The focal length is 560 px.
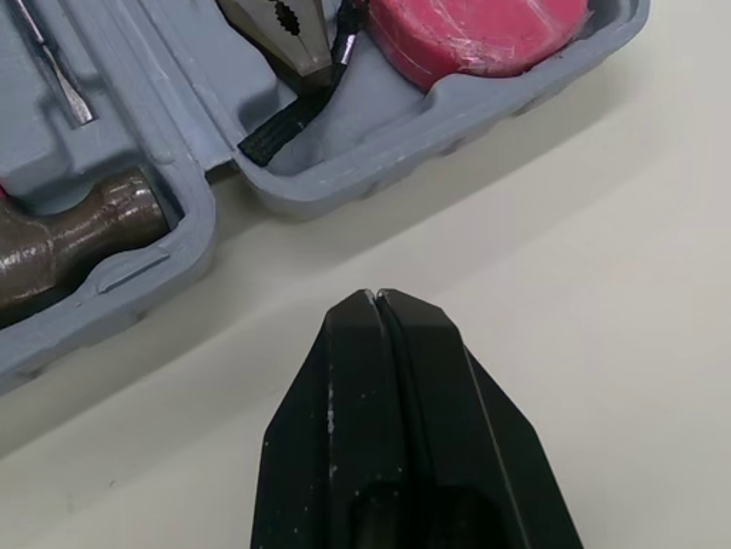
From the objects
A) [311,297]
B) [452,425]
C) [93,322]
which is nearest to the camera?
[452,425]

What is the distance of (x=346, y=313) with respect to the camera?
0.08 meters

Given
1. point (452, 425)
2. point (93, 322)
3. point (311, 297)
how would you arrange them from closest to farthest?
point (452, 425) < point (93, 322) < point (311, 297)

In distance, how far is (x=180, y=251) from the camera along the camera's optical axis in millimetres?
116

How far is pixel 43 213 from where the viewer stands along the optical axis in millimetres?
128

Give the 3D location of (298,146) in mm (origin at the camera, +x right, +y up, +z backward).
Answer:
(-17, 32, -139)

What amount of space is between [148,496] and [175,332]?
1.42 inches

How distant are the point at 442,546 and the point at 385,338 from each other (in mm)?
26

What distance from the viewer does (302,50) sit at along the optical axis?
0.14 m

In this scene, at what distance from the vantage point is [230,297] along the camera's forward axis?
13.3 cm

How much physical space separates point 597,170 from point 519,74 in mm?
33

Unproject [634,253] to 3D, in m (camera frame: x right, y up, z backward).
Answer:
(0.068, 0.005, -0.144)

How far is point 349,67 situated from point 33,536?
0.13 meters

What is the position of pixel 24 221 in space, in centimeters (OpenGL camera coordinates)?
(-7.3, 1.1, -11.6)

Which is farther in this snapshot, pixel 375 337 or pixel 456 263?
pixel 456 263

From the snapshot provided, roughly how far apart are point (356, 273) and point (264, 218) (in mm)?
27

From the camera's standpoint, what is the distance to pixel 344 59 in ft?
0.47

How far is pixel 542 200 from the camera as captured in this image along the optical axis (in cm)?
14.5

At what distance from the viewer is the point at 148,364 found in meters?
0.13

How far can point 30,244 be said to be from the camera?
0.377 ft

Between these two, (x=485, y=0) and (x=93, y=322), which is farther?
(x=485, y=0)

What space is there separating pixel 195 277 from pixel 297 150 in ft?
0.13

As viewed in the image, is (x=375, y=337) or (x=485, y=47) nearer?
(x=375, y=337)
